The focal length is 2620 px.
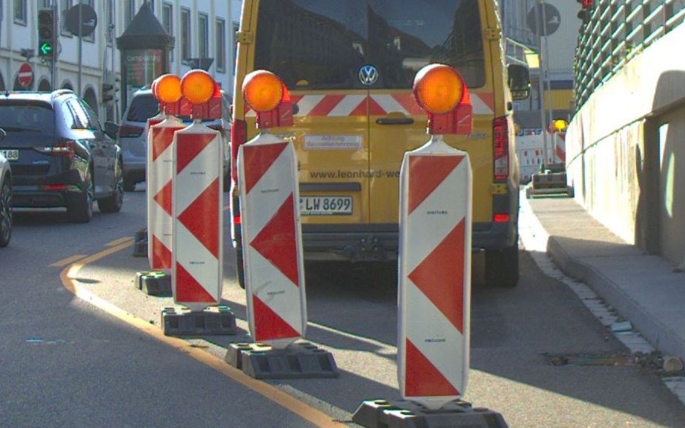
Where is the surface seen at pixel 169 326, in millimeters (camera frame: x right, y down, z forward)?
(-1045, 679, 15840)

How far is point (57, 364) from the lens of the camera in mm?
13800

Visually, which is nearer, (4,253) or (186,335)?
(186,335)

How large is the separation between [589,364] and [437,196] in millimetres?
3328

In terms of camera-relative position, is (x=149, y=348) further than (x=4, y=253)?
No

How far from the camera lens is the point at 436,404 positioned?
11.0 meters

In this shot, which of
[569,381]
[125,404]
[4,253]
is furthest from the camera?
[4,253]

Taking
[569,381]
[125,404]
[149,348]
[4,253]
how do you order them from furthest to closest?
[4,253] > [149,348] > [569,381] > [125,404]

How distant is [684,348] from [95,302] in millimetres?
4919

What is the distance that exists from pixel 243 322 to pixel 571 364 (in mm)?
2365

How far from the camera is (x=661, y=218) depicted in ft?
66.8

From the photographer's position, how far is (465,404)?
1104 cm

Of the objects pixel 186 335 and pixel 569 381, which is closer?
pixel 569 381

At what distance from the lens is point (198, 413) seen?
11888 mm

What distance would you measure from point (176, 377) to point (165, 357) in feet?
3.81

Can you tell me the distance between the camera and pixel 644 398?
1243 centimetres

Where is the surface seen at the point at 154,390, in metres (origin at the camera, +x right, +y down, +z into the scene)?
(-0.91, 0.85, 12.73)

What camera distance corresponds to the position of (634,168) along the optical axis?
23.7 meters

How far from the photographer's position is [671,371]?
13.5 metres

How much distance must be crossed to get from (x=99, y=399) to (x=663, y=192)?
343 inches

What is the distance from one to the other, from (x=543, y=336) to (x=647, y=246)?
6.08 meters

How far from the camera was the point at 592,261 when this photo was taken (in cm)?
1994

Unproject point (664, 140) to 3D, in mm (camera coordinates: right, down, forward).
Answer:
(2437, -555, 20021)
